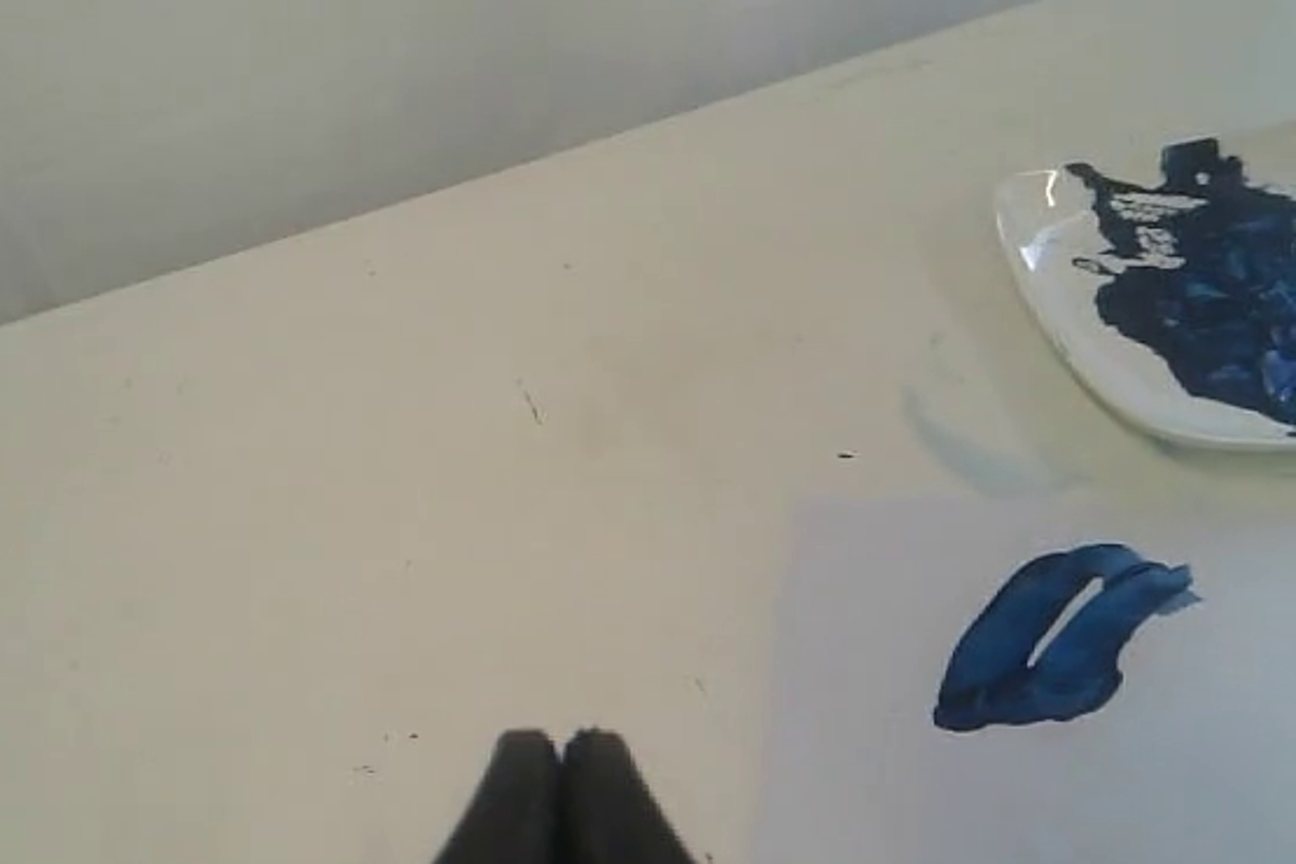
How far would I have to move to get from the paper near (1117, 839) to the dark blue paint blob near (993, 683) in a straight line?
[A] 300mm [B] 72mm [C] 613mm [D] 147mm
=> B
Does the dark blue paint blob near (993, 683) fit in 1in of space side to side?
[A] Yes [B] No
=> B
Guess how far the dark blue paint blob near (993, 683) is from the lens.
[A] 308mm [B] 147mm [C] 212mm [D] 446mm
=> D
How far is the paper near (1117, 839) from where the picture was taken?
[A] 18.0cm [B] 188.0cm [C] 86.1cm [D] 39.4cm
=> D
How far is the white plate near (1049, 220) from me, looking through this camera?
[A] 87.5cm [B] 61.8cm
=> B
